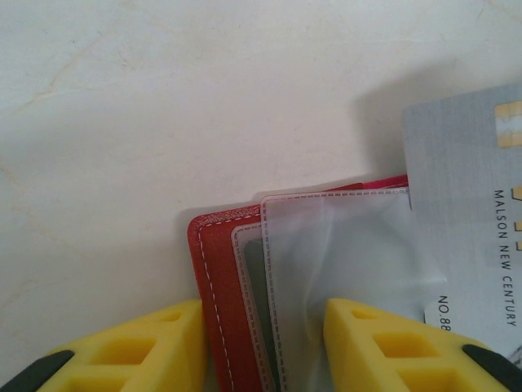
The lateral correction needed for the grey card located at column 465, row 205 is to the right.
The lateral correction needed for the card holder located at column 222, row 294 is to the left.
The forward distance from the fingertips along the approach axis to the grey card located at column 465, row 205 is 1.0 centimetres.
